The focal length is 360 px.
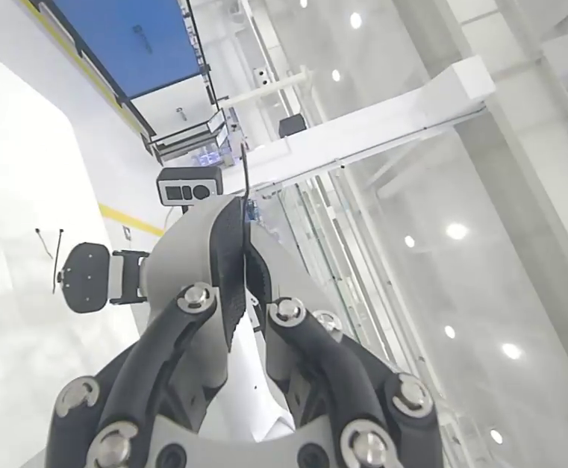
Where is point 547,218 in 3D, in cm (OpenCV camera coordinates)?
(175.1, -11.1, 252.6)

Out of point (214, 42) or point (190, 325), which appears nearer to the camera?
point (190, 325)

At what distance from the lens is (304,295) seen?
0.102 meters

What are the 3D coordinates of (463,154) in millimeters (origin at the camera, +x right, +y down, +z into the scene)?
(1579, -714, 3279)

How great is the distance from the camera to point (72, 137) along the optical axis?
720 mm

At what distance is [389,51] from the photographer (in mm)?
3411

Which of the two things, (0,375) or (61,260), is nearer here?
(0,375)

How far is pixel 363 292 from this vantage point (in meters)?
5.295

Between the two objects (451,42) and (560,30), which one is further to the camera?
(451,42)

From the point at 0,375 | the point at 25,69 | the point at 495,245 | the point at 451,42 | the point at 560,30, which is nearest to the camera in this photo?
the point at 0,375

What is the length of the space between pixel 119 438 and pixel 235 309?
6.7 centimetres

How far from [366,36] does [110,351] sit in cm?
391.2

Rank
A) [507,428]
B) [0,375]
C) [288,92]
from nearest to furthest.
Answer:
[0,375] < [507,428] < [288,92]

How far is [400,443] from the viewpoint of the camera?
6.7cm

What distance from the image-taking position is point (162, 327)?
3.24 inches

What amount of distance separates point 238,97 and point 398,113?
2262mm

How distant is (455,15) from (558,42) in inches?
26.40

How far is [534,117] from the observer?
2.516 meters

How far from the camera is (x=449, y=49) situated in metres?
2.853

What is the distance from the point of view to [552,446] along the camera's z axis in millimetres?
3437

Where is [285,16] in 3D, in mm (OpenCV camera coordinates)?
(31, -2966, 4626)

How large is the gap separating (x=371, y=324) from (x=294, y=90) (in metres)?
3.525

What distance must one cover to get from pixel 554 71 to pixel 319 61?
2749 mm
